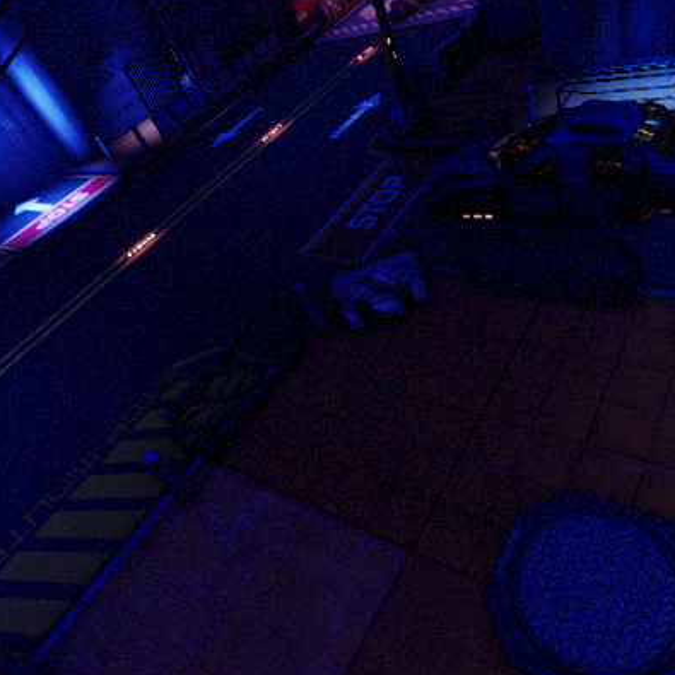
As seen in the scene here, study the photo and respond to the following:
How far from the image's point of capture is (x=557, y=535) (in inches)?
228

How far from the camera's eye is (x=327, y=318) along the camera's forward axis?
10.2 m

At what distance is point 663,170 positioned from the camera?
7858 mm

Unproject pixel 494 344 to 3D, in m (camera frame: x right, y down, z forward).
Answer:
(2.44, 0.10, 8.22)

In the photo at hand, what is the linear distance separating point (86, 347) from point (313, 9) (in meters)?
23.5

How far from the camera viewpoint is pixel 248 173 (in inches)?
678

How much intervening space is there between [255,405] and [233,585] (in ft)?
9.61

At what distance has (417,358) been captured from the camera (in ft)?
28.3

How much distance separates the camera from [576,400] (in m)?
6.99

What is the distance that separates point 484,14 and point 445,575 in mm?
16728

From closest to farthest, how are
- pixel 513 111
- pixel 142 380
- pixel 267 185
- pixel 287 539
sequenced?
pixel 287 539 → pixel 142 380 → pixel 513 111 → pixel 267 185

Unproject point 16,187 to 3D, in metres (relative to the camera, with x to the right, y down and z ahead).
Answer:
(-13.60, -6.44, 24.51)

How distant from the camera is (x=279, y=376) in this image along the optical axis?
946cm

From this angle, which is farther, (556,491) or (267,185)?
(267,185)

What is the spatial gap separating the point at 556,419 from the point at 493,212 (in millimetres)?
4597

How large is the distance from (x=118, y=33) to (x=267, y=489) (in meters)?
23.7

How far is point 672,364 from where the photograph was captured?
682cm

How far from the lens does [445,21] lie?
21.3 metres

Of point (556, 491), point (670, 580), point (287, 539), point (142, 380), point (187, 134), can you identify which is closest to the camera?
point (670, 580)

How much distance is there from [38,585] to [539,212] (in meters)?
10.0

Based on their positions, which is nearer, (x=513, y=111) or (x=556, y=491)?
(x=556, y=491)

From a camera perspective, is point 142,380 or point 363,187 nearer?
point 142,380

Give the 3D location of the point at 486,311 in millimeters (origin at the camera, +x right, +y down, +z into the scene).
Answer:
(2463, -423, 8790)
